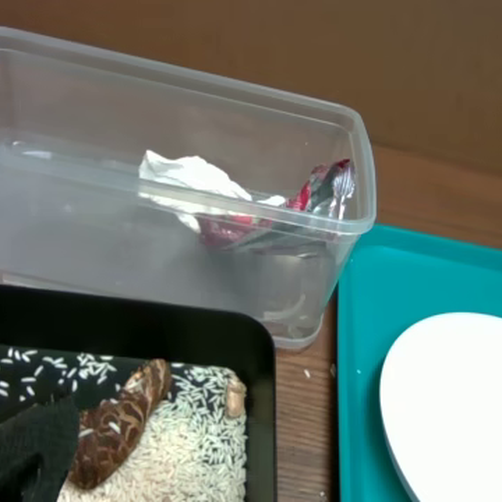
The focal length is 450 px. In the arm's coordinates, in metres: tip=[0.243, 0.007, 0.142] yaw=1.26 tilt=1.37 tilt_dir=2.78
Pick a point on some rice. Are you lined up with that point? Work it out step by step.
Rice: pixel (184, 466)
Going straight down, the gripper lands: below the image
Offset right in the image ~ -0.022 m
Offset up in the image ~ 0.057 m
Image right, in the arm's axes = (cos(yaw), sin(yaw)) = (cos(1.26), sin(1.26)) = (0.306, 0.952)
Image up, in the arm's axes = (-sin(yaw), cos(yaw)) = (-0.952, 0.306)
Move = offset right * image right + offset up * image up = -0.022 * (0.306, 0.952) + 0.057 * (-0.952, 0.306) = (-0.061, -0.004) m
New position = tip + move = (0.243, 0.007) + (-0.061, -0.004) = (0.182, 0.003) m
Distance to move = sqrt((-0.061)**2 + (-0.004)**2) = 0.061 m
Lined up (within 0.02 m)? 0.061 >= 0.02, so no
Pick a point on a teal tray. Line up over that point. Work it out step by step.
Teal tray: pixel (416, 276)
Going straight down, the gripper lands: below the image
Offset right in the image ~ 0.142 m
Offset up in the image ~ 0.244 m
Image right, in the arm's axes = (cos(yaw), sin(yaw)) = (cos(1.26), sin(1.26)) = (0.306, 0.952)
Image up, in the arm's axes = (-sin(yaw), cos(yaw)) = (-0.952, 0.306)
Move = offset right * image right + offset up * image up = 0.142 * (0.306, 0.952) + 0.244 * (-0.952, 0.306) = (-0.189, 0.210) m
New position = tip + move = (0.243, 0.007) + (-0.189, 0.210) = (0.054, 0.217) m
Distance to move = sqrt((-0.189)**2 + 0.210**2) = 0.283 m
Lined up before the move (within 0.02 m)? 0.283 >= 0.02, so no
